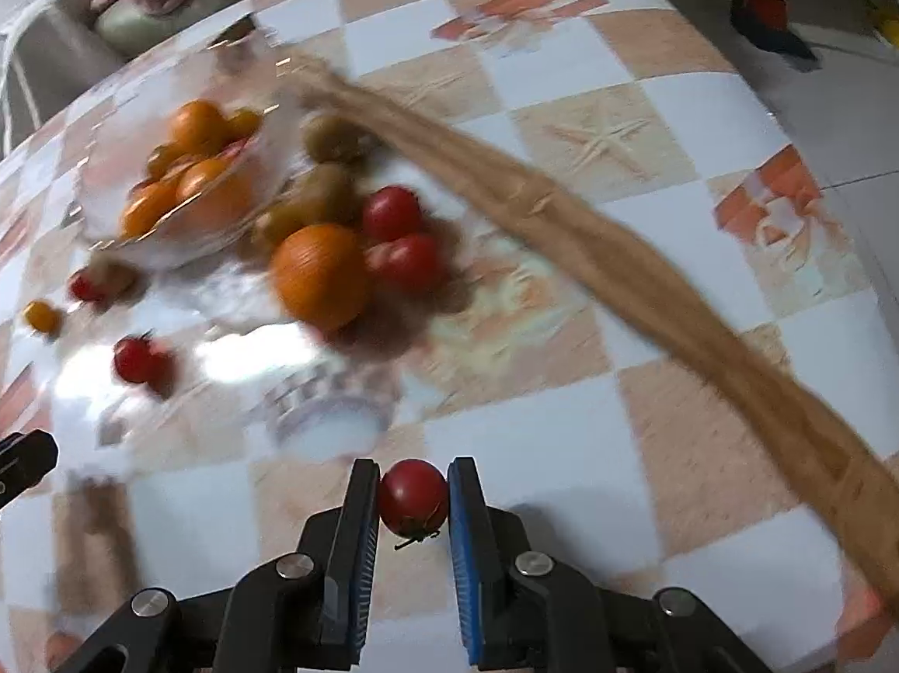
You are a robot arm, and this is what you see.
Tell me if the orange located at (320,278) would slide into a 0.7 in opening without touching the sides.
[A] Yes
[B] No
[B] No
